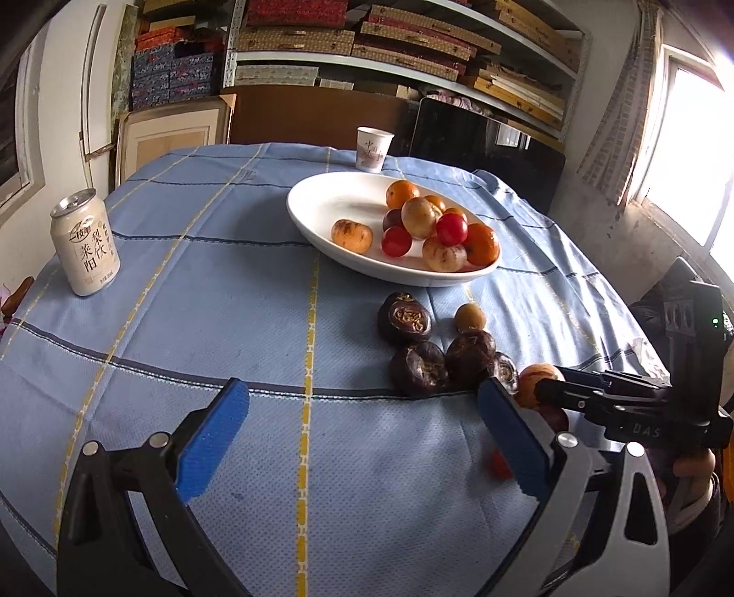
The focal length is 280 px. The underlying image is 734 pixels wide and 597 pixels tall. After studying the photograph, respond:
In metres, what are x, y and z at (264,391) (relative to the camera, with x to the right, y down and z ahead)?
(-0.063, 0.056, 0.166)

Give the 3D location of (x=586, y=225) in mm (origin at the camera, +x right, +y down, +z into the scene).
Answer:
(1296, -447, 1208)

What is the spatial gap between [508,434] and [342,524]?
0.325 feet

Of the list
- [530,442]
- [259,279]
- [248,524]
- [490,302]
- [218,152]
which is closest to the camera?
[530,442]

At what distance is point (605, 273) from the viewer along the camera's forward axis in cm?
112.5

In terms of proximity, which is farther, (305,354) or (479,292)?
(479,292)

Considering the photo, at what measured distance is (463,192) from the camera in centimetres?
55.7

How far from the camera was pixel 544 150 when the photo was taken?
3.885 feet

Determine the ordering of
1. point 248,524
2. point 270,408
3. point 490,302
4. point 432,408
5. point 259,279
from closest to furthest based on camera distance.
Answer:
point 248,524, point 270,408, point 432,408, point 259,279, point 490,302

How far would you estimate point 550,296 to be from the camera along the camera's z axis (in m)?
0.322

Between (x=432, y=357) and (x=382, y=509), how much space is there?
0.342ft

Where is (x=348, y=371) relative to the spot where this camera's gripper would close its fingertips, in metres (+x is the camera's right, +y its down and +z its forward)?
(-0.010, 0.013, 0.061)

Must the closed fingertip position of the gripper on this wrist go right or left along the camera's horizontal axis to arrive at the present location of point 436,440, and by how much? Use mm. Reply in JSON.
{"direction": "right", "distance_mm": 47}

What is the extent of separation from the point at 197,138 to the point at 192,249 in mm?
1161

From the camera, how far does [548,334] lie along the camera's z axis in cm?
26.4

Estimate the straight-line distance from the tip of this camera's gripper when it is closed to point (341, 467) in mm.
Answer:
60

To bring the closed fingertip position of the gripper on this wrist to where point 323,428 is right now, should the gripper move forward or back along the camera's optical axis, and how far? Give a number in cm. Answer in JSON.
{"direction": "forward", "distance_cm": 2.6}

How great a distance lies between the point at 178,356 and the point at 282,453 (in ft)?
0.334

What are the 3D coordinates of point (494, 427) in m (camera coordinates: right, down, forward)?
(0.049, 0.046, 0.090)

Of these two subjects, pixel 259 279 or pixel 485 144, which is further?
pixel 485 144

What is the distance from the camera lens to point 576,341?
26.5 cm

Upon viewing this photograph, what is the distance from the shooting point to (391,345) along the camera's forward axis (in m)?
0.215

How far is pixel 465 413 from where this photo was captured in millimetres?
179

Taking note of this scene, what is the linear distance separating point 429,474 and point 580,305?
1.062 feet

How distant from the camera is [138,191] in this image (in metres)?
0.320

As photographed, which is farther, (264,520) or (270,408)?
(270,408)

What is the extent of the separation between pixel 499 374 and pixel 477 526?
0.357 feet
